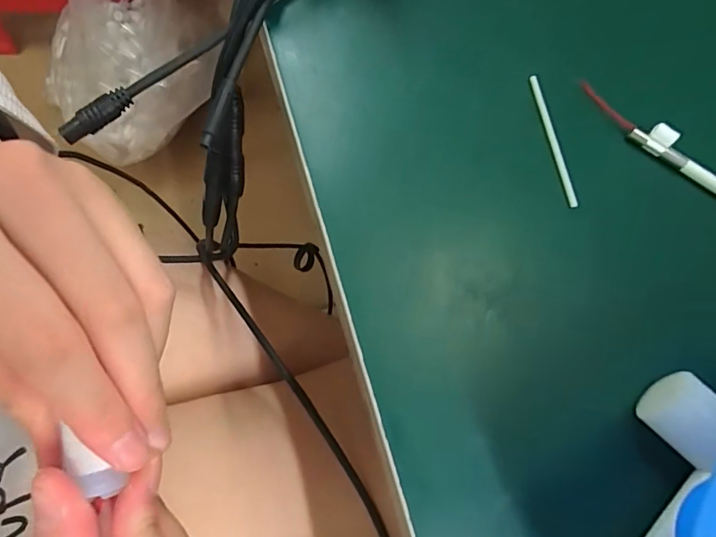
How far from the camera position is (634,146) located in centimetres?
20.8

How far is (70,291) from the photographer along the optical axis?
115 millimetres

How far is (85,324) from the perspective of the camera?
115mm

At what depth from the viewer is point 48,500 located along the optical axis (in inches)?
4.51

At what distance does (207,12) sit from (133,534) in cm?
88.7

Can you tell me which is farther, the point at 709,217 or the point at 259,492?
the point at 259,492

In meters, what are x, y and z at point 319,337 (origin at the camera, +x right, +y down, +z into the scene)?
(-0.035, 0.055, 0.381)

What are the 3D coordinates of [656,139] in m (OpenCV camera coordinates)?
(0.116, -0.052, 0.203)

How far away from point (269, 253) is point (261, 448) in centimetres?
32.3

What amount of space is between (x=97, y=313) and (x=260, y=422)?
0.675 feet

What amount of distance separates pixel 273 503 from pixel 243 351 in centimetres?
11.0

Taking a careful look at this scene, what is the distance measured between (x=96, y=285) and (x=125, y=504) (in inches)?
2.37

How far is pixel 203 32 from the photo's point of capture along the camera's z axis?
0.84 metres

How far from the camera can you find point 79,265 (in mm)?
118

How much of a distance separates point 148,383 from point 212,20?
86.0 centimetres

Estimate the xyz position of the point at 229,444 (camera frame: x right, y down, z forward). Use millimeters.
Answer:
(-84, 111, 296)

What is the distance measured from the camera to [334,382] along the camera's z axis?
1.127 feet

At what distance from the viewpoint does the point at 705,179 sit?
0.665 feet

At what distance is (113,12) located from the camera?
2.802 feet
